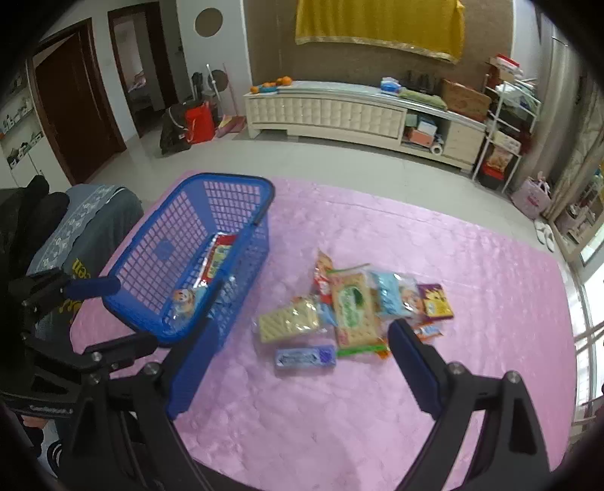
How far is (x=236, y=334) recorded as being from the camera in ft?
1.022

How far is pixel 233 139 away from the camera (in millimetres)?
1620

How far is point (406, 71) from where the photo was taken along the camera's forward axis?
3.691ft

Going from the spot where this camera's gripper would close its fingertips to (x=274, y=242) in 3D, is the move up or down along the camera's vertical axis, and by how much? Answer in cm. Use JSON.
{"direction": "up", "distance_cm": 6.1}

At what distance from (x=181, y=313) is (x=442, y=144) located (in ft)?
5.490

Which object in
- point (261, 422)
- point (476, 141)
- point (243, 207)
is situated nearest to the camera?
point (261, 422)

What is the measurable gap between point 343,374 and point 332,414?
0.189 ft

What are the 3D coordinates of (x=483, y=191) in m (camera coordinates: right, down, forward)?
(1.236, -0.448, 1.187)

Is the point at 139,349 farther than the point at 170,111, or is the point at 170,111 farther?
the point at 170,111

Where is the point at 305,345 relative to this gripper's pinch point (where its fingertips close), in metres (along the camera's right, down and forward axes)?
(0.003, 0.085, 0.171)

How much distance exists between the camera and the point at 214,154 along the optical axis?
1.502m

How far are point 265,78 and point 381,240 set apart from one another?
6.075ft

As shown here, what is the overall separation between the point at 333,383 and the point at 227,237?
30.2cm

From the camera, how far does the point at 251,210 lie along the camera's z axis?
14.40 inches

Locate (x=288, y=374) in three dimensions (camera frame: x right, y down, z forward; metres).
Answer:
(-0.020, 0.156, 0.276)

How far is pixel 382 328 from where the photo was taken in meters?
0.289

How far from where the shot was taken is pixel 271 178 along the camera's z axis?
1.742 ft

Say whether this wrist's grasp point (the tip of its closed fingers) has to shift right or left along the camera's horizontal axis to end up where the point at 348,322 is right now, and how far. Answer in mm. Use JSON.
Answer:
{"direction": "right", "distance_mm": 60}

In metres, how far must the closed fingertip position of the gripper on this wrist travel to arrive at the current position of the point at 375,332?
0.194

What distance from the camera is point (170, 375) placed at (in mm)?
64

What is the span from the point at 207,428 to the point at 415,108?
1640mm

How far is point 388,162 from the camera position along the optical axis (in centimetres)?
133.3

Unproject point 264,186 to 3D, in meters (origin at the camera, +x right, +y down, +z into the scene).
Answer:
(-0.056, -0.101, 0.319)

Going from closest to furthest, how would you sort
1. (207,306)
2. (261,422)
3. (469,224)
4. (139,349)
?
(139,349)
(207,306)
(261,422)
(469,224)

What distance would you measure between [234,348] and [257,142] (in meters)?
1.612

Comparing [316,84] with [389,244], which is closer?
[389,244]

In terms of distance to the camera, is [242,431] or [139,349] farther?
[242,431]
